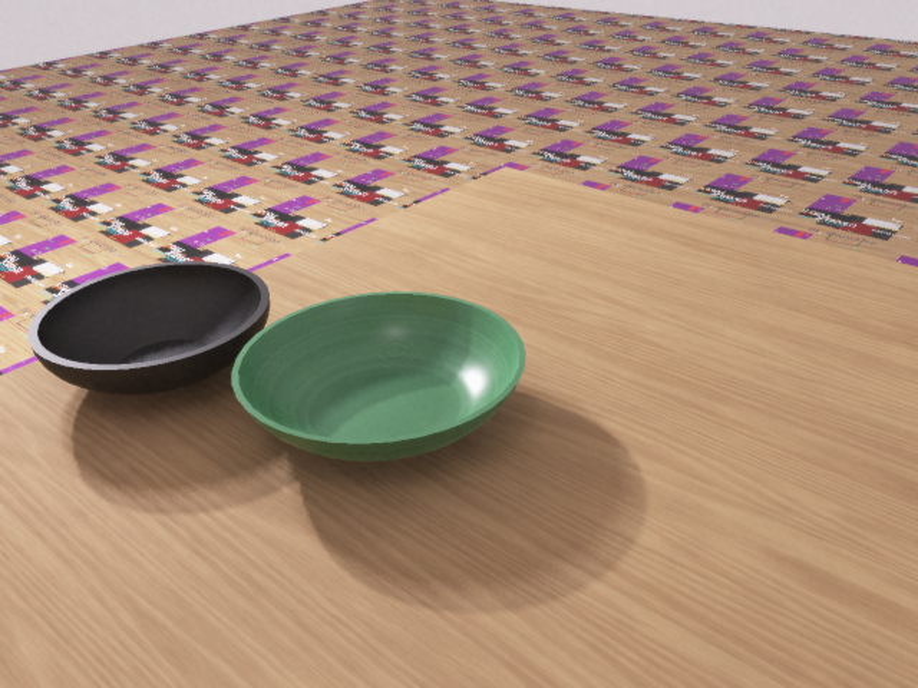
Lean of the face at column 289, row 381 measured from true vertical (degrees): 53
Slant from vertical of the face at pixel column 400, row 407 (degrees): 90
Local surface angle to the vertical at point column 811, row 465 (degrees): 90
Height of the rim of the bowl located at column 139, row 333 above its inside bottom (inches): 1.3
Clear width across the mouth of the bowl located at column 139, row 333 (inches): 4.4
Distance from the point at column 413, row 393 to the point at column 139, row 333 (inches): 6.8
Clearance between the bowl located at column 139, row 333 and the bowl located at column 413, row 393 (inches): 0.2
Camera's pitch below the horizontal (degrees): 30
